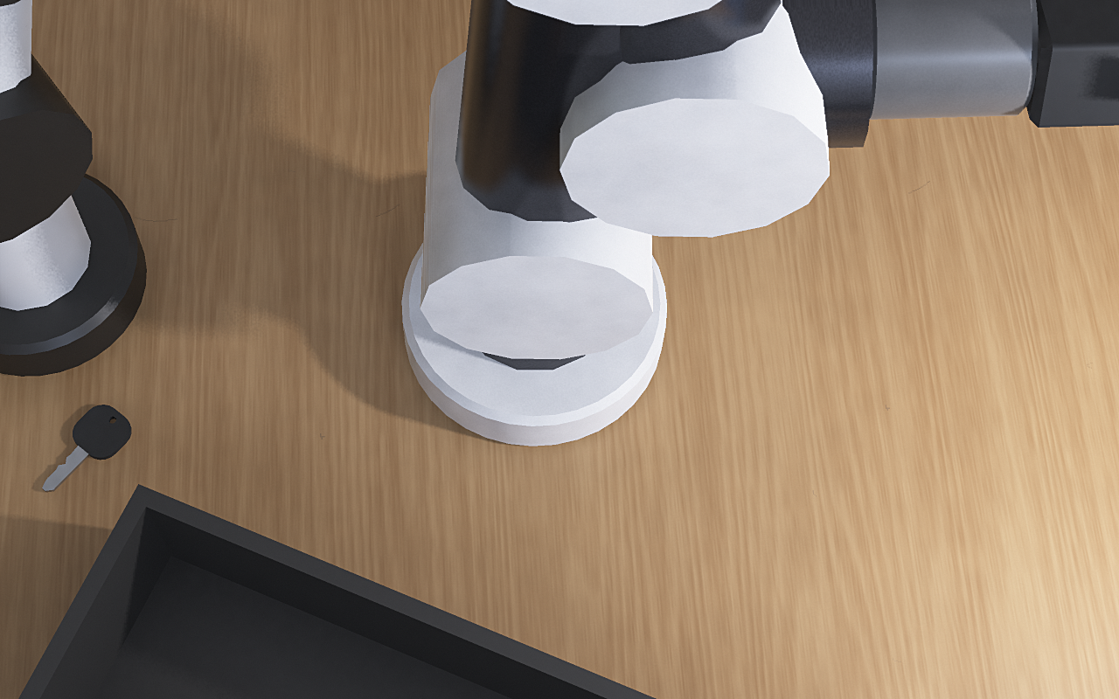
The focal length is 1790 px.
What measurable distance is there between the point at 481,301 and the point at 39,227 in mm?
233

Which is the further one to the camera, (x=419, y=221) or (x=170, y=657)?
(x=419, y=221)

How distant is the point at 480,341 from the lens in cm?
86.7

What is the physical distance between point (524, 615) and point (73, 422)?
0.863ft

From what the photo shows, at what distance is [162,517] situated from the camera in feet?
2.83

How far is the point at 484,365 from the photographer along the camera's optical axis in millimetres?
940

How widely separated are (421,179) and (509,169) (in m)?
0.27

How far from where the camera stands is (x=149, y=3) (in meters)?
1.07

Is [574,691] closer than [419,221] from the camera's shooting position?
Yes

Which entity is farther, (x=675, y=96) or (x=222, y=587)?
(x=222, y=587)

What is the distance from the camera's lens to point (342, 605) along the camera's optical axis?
87.2 cm

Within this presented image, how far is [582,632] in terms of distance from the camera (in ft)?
3.00

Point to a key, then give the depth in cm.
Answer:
(93, 441), 94.9 cm

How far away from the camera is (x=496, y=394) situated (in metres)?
0.93

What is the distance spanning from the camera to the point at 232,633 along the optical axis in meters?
0.91

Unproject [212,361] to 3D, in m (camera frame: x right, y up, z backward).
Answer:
(-0.189, -0.006, -0.975)

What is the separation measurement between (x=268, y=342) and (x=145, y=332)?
0.223ft

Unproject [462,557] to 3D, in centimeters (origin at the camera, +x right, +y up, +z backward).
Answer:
(-5.0, -10.8, -93.1)
